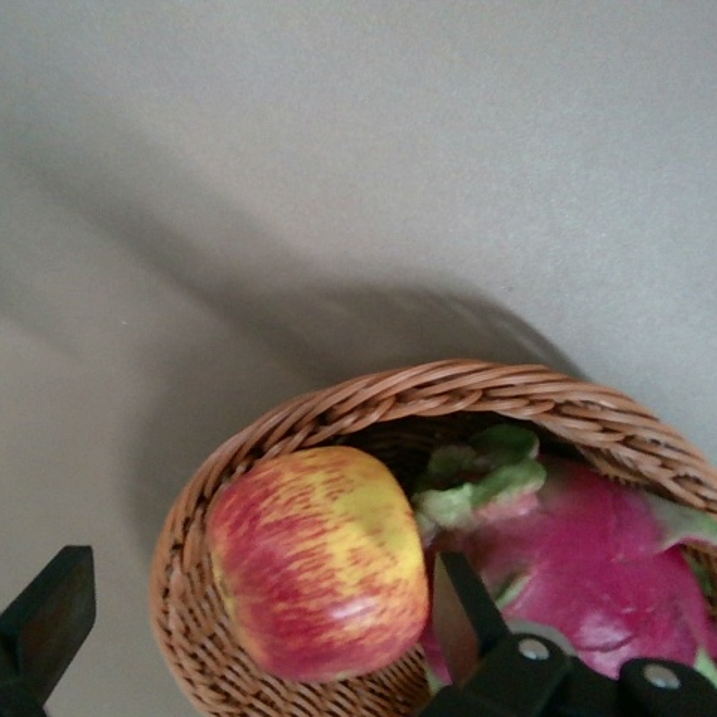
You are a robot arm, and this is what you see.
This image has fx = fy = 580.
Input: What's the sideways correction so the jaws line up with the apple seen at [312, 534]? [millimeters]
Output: Maybe 13 mm right.
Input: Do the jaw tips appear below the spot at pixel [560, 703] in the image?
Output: No.
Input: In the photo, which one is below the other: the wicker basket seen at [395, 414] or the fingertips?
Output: The fingertips appear below the wicker basket seen at [395, 414] in the photo.
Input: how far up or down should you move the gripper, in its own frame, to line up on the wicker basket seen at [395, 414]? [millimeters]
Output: It's 43 mm up.
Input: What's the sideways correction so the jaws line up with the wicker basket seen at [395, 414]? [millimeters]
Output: Maybe 42 mm right.
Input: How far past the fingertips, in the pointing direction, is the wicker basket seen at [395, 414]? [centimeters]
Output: Approximately 3.6 cm.
